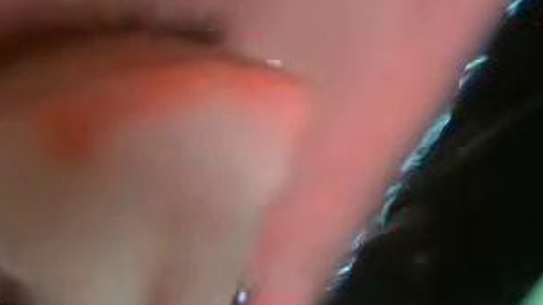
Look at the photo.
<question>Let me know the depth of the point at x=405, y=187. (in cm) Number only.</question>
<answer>15.3</answer>
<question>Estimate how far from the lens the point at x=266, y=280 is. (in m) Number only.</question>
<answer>0.143</answer>
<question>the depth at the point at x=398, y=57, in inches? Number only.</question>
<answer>5.0</answer>
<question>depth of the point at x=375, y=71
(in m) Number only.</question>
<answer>0.126</answer>
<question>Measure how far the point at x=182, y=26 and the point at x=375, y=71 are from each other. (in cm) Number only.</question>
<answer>4.7</answer>
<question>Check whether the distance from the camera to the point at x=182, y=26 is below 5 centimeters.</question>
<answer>no</answer>
